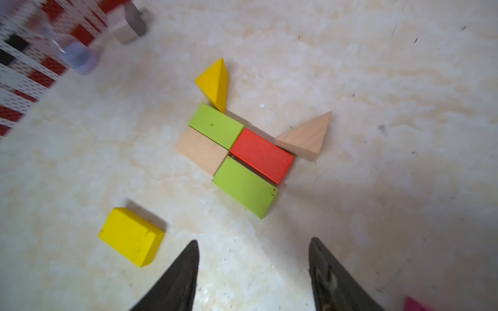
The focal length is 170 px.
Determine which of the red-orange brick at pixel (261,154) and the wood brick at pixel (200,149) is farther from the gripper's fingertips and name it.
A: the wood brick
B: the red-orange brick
A: the wood brick
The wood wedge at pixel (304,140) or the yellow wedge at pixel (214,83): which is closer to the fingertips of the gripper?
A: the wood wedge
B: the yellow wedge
A: the wood wedge
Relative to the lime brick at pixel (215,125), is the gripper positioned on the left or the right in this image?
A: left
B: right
B: right
